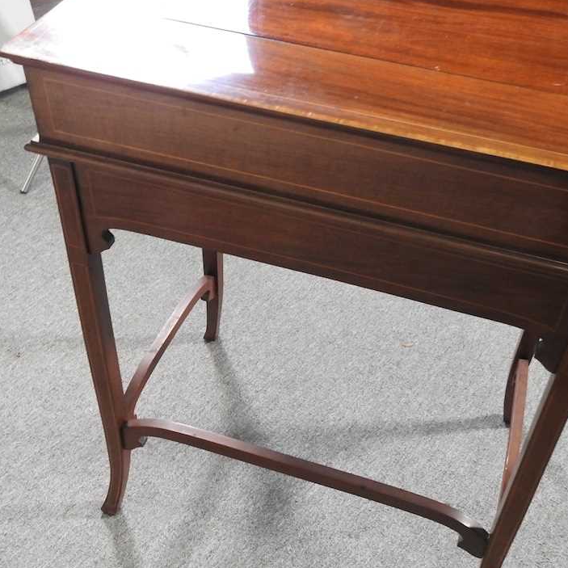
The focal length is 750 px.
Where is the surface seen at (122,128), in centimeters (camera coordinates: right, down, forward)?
(-16, -16, 76)

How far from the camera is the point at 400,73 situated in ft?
2.44

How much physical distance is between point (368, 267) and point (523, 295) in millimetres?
160

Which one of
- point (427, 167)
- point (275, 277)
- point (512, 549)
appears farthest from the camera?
point (275, 277)

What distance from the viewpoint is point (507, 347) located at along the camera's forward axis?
159 centimetres

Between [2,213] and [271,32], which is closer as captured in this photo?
[271,32]

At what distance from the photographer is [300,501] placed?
131 cm

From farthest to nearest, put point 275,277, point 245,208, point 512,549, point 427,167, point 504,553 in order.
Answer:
point 275,277 → point 512,549 → point 504,553 → point 245,208 → point 427,167

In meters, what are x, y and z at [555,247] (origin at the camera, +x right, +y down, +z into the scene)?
(0.25, -0.03, 0.68)

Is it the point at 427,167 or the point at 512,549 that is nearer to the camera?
the point at 427,167

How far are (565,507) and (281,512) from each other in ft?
1.65

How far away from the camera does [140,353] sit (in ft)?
5.13

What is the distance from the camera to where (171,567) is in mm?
1212

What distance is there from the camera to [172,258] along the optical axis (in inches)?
70.4

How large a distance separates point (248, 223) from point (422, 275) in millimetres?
193

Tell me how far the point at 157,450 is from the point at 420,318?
0.64m

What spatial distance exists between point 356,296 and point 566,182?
42.5 inches

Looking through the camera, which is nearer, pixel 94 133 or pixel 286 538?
pixel 94 133

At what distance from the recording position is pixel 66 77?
0.74 metres

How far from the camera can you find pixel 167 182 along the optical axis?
782mm

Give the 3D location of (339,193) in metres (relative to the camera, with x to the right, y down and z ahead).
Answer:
(0.05, -0.09, 0.72)

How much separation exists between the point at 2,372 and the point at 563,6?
120cm

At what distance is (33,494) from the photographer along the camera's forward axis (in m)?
1.31
